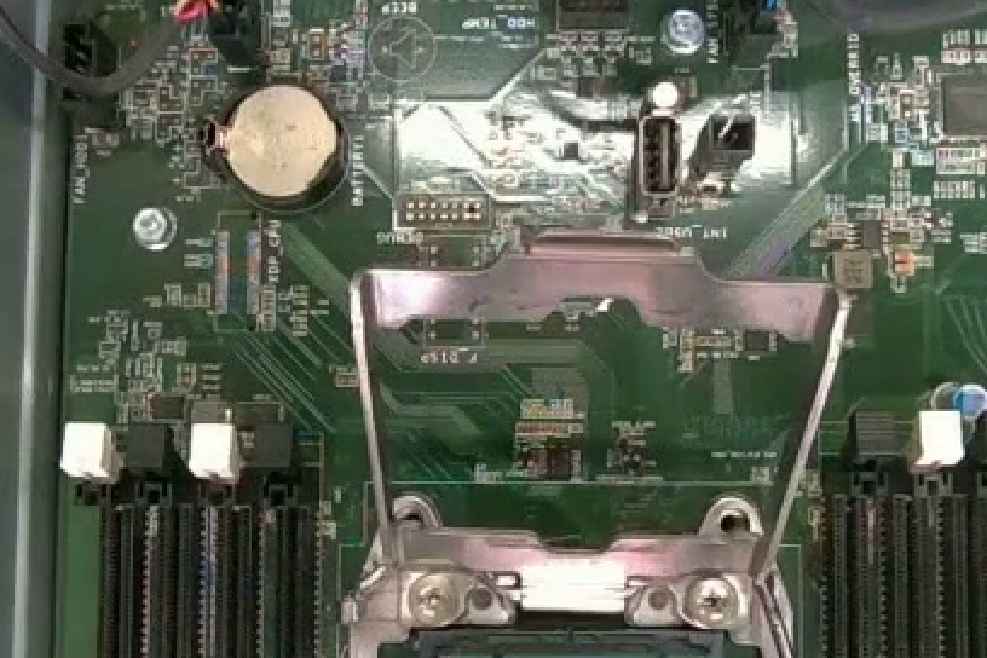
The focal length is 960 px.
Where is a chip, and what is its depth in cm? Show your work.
Pixel: (976, 95)
Edge pixels: (974, 76), (974, 136)
Size in pixels = 136 - 76 = 60 px
Physical size ≈ 1.1 cm
Distance from the camera = focal length * physical size / size in pixels = 960 * 1.1 / 60 = 17.6 cm
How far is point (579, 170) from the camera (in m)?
0.170
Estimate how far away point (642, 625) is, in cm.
16.2
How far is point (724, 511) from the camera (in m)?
0.165
